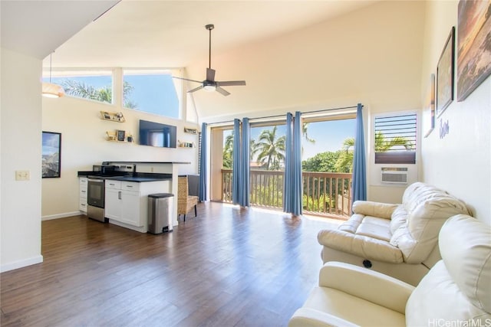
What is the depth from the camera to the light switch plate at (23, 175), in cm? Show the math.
Edges: (14, 175), (29, 175)
True span across the view ≈ 17.2 cm
Apparent span = 29 - 14 = 15 px
Focal length ≈ 220 px
Depth = focal length * true span / apparent span = 220 * 17.2 / 15 = 252.3 cm
